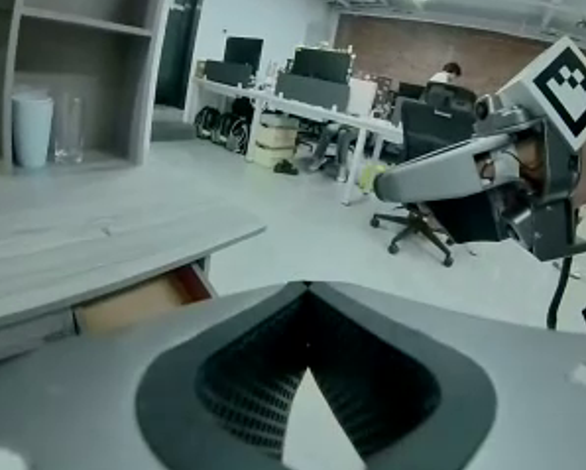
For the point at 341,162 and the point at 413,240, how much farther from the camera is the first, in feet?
3.2

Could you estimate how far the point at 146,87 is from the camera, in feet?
1.7

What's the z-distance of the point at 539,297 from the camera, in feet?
5.7

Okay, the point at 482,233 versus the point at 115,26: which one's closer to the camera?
point at 482,233

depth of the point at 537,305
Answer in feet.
5.5

